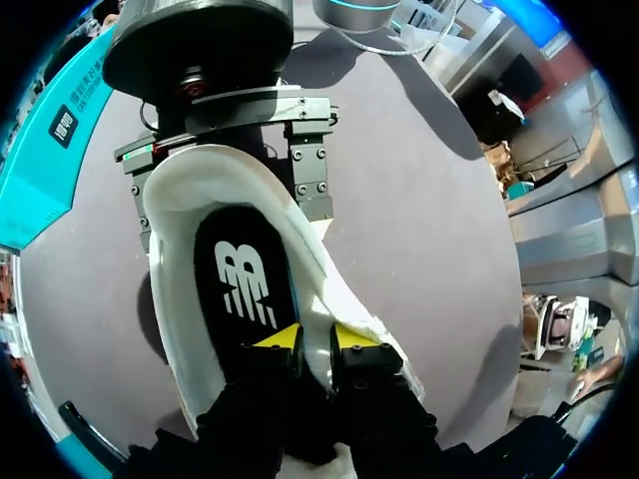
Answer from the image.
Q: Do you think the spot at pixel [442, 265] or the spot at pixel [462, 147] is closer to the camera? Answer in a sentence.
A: That's the spot at pixel [442, 265].
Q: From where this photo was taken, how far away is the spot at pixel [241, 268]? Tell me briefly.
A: Roughly 12.3 centimetres.
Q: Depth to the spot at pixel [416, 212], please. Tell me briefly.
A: Estimated at 20.0 centimetres.
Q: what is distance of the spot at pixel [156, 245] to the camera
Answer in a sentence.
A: I'd say 7.4 centimetres.
